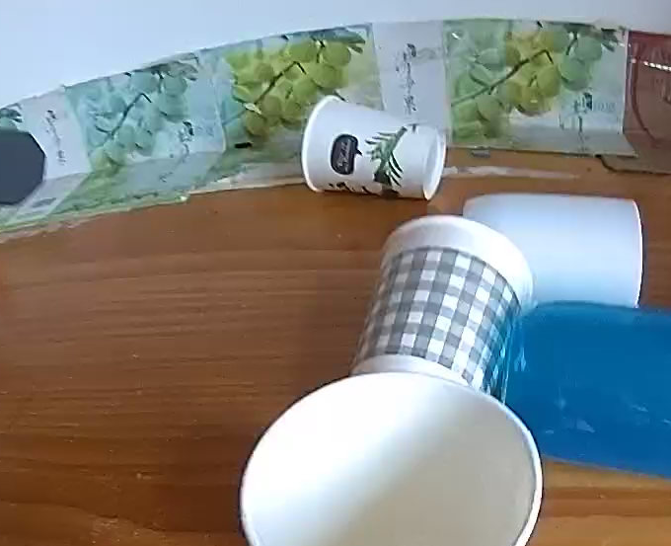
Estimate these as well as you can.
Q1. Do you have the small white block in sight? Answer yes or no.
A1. No.

